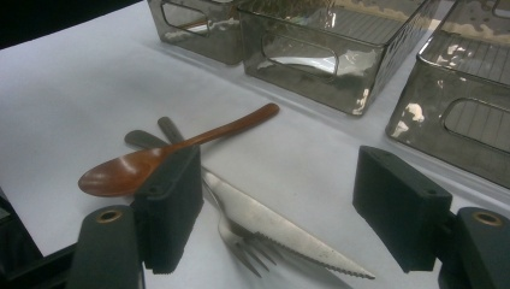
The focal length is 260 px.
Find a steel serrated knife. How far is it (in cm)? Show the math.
Location: (247, 212)
Opposite edges: (277, 242), (289, 222)
Size in pixels = √((289 - 277)² + (242 - 222)²) = 23 px
Real size ≈ 1.5 cm
Depth = focal length · real size / size in pixels = 260 · 1.5 / 23 = 17.0 cm
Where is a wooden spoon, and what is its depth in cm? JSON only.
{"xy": [117, 177], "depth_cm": 18.9}
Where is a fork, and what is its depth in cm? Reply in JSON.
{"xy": [243, 242], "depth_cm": 17.6}
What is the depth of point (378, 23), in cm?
39.8
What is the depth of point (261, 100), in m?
0.28
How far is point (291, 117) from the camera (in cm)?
26.4
